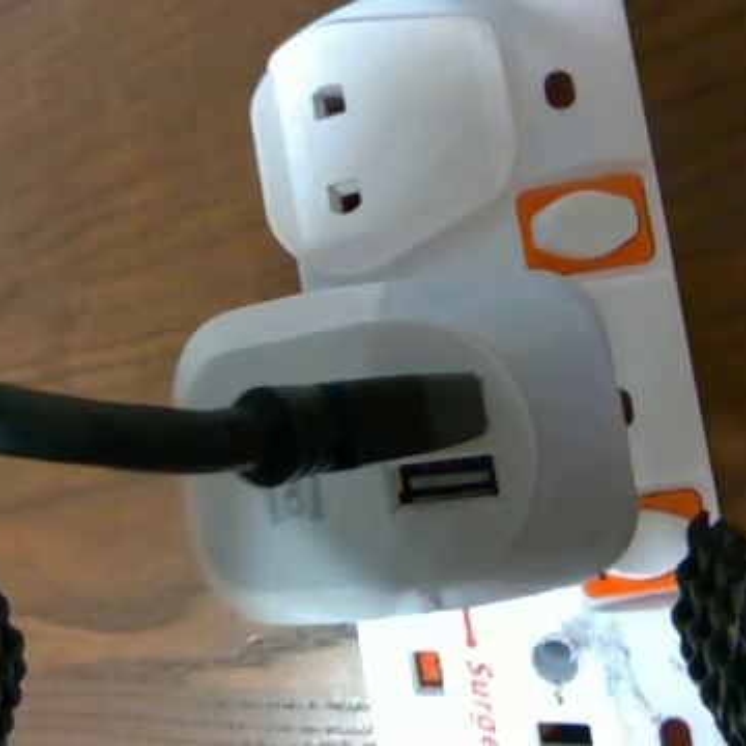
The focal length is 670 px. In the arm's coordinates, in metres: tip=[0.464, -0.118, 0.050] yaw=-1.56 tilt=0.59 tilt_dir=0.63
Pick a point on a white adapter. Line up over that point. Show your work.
White adapter: at (488, 521)
Where the gripper would land: (322, 617)
Error right in the picture ≈ 0.023 m
Error up in the picture ≈ 0.015 m
Picture right, in the arm's axes = (cos(yaw), sin(yaw)) = (cos(-1.56), sin(-1.56)) = (0.011, -1.000)
Picture up, in the arm's axes = (-sin(yaw), cos(yaw)) = (1.000, 0.011)
Move = error right · picture right + error up · picture up = 0.023 · (0.011, -1.000) + 0.015 · (1.000, 0.011) = (0.015, -0.023) m
Goal = tip + move = (0.464, -0.118) + (0.015, -0.023) = (0.479, -0.141) m
Length of the move = √(0.015² + (-0.023)²) = 0.027 m
Lined up before moving (within 0.02 m)? 0.027 ≥ 0.02, so no
